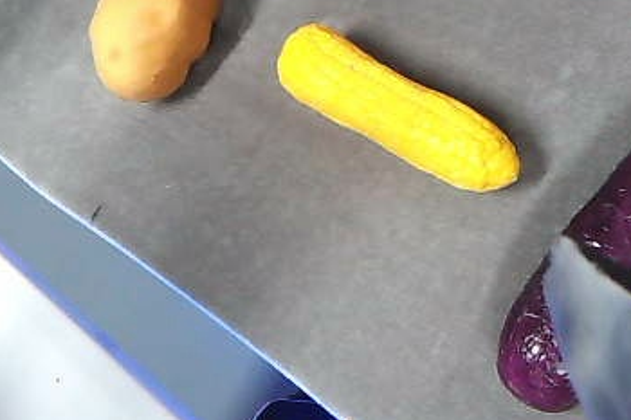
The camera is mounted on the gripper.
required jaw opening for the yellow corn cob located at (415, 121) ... 0.032 metres.
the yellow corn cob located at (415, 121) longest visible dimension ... 0.126 metres.
